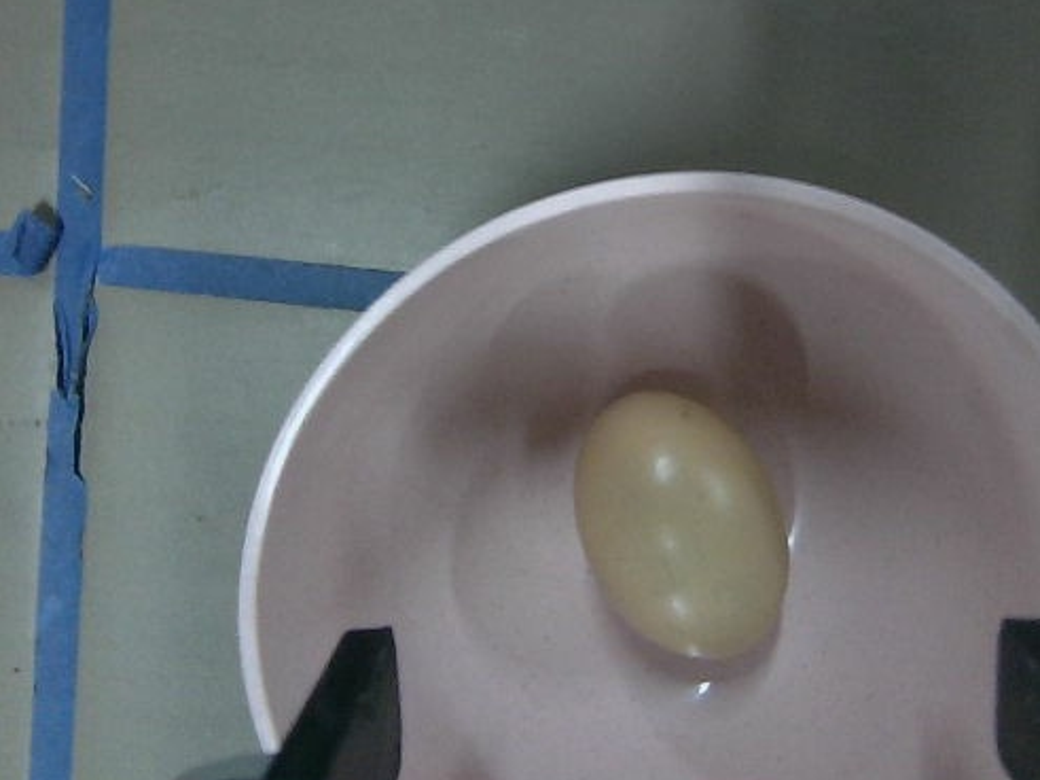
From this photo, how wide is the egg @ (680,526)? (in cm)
4.1 cm.
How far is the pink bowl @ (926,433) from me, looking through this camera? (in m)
0.201 m.
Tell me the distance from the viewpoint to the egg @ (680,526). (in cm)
19.5 cm.
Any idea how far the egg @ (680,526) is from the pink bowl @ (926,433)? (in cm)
5.4 cm.
